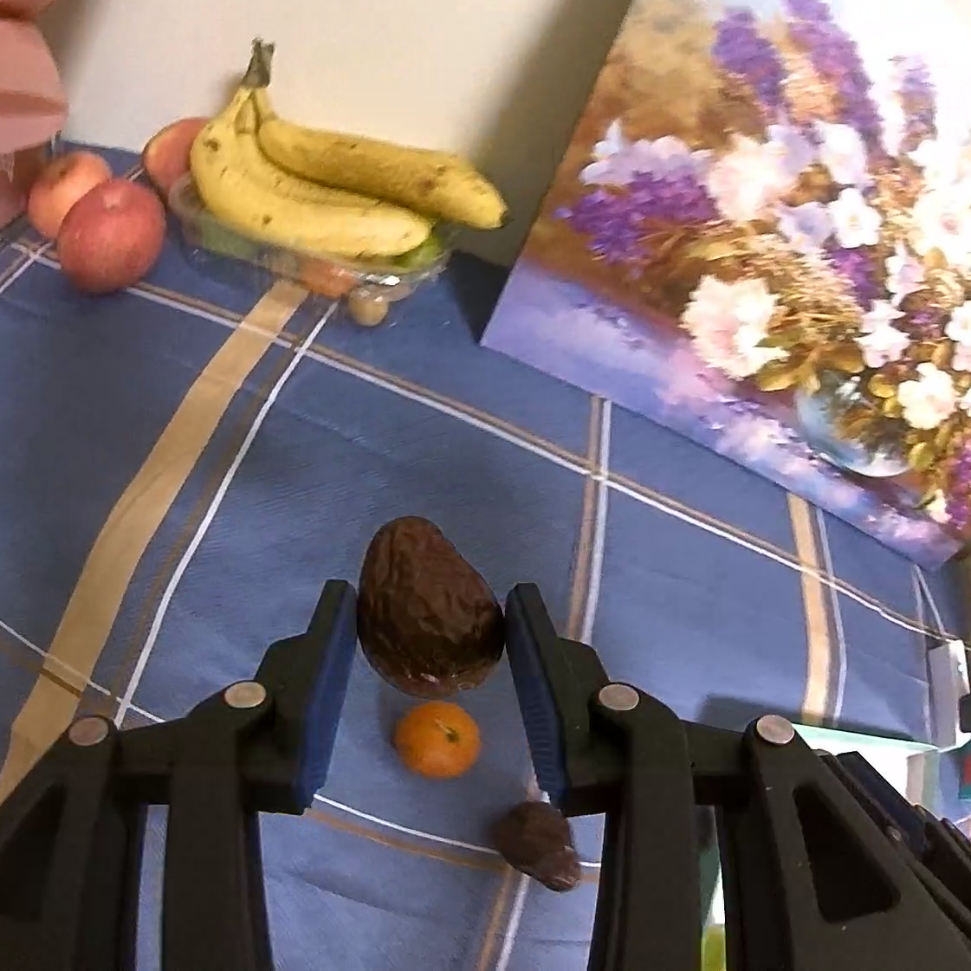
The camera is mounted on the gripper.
Prompt: Give me the width of the dark brown wrinkled avocado at [427, 612], please. No need to be exact.
Response: 41mm

Prompt: What's the 3D distance the red apple at [110, 242] to the small orange at [437, 738]? No need to be exact.
Response: 325mm

